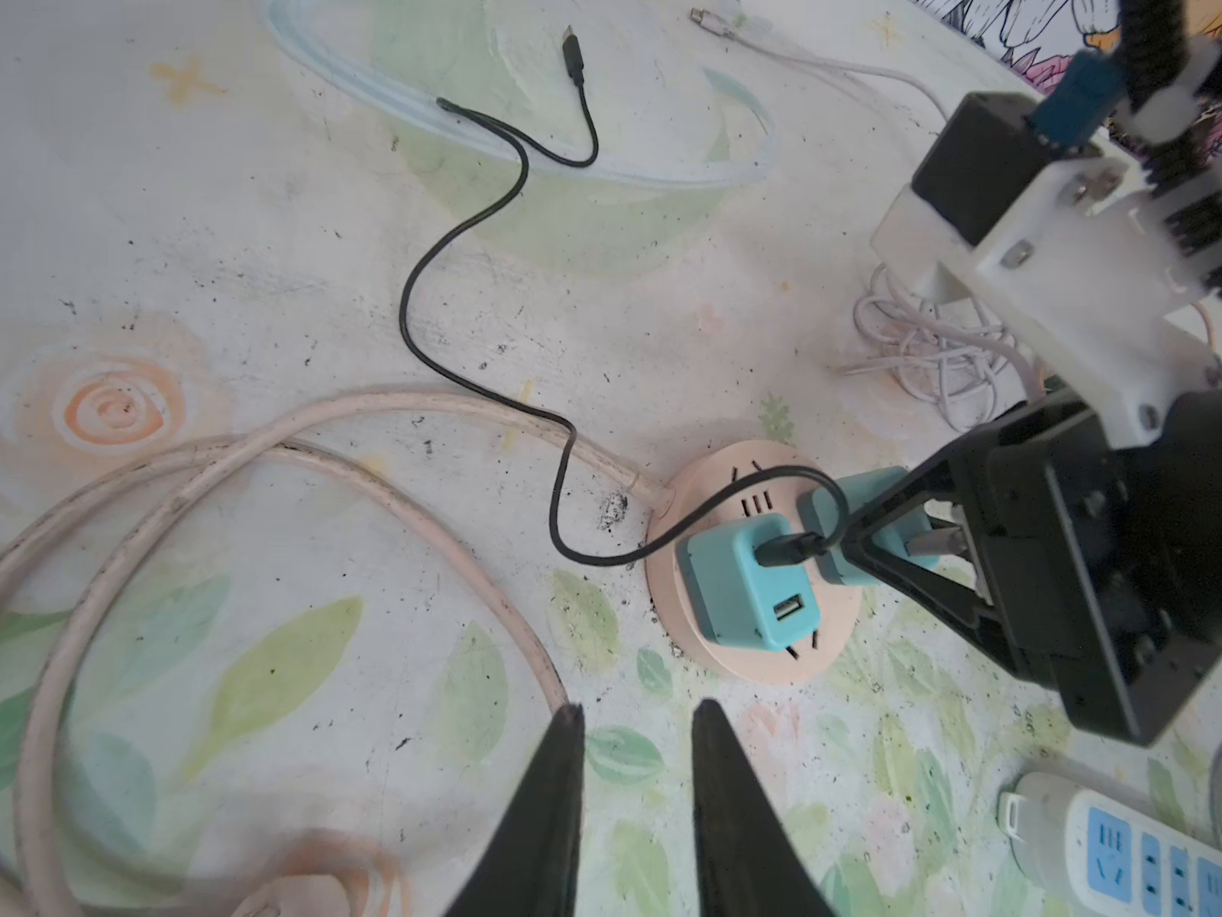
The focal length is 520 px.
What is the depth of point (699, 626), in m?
0.209
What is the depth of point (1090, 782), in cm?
30.7
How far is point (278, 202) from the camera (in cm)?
21.5
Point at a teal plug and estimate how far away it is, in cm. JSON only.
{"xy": [753, 603], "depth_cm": 18.1}
